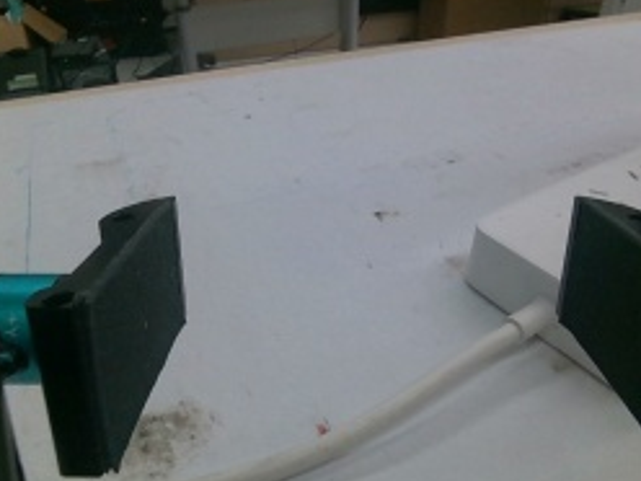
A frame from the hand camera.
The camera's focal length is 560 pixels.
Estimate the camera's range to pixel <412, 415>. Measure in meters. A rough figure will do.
0.19 meters
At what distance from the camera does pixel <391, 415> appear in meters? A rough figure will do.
0.18 meters
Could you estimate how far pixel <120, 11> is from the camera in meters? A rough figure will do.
2.45 meters
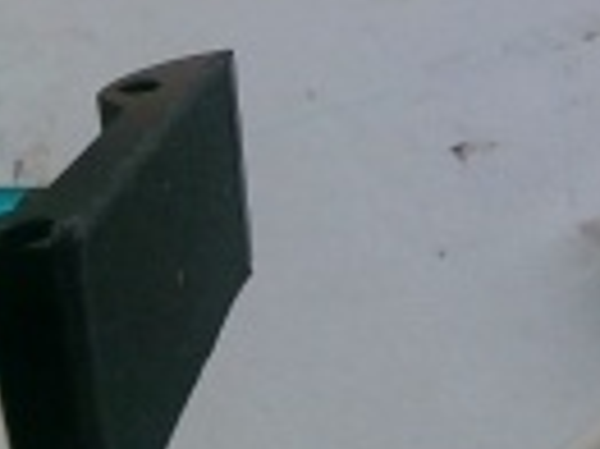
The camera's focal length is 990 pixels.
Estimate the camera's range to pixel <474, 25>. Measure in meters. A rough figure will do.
0.33 meters
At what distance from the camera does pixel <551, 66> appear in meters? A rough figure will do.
0.30 meters
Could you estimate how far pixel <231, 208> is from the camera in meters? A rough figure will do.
0.10 meters
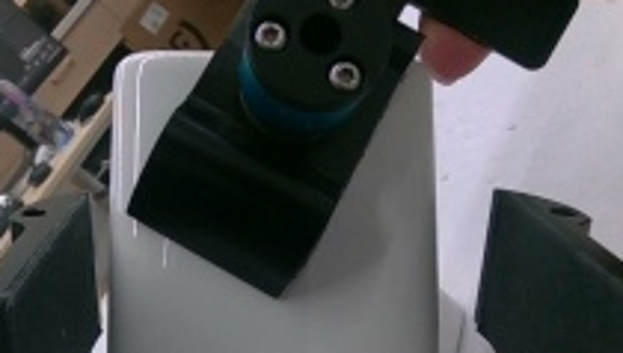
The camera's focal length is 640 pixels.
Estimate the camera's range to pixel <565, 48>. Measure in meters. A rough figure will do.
0.30 meters
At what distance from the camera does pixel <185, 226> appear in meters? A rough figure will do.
0.10 meters
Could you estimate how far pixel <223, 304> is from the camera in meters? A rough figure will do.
0.10 meters
